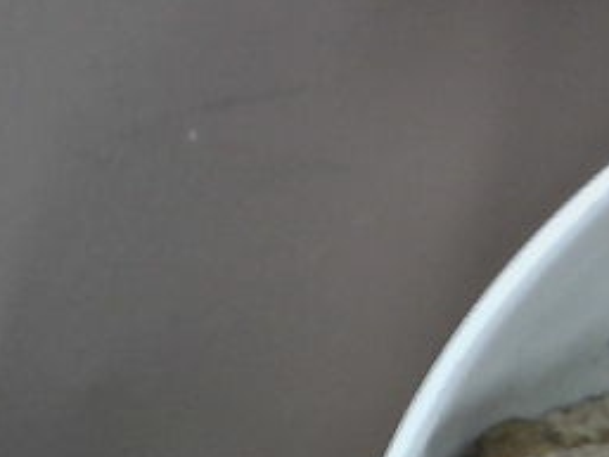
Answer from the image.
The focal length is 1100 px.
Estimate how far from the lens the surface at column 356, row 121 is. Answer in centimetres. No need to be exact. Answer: 17 cm.
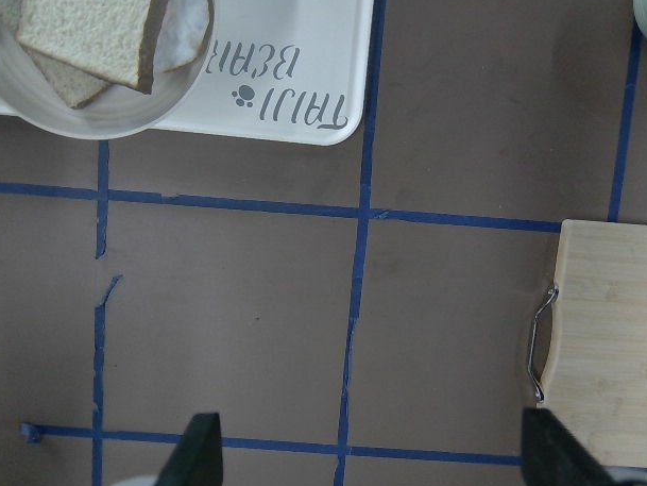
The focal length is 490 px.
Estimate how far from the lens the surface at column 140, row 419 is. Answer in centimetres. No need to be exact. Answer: 49 cm.
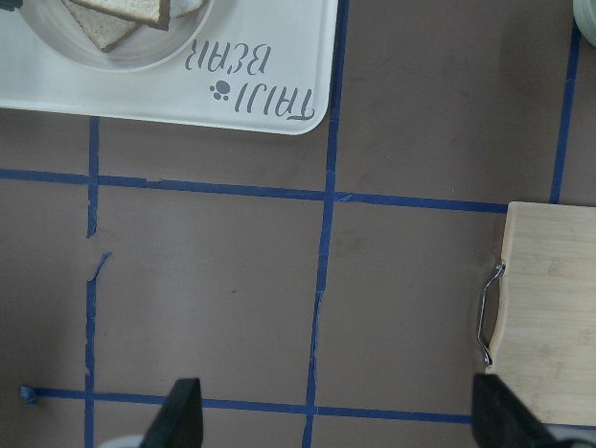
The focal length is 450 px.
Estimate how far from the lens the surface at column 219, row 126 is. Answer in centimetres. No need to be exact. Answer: 45 cm.
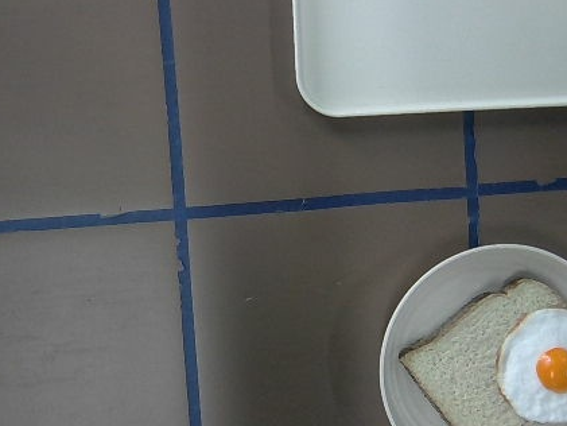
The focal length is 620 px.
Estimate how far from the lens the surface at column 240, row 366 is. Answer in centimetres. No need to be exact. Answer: 51 cm.
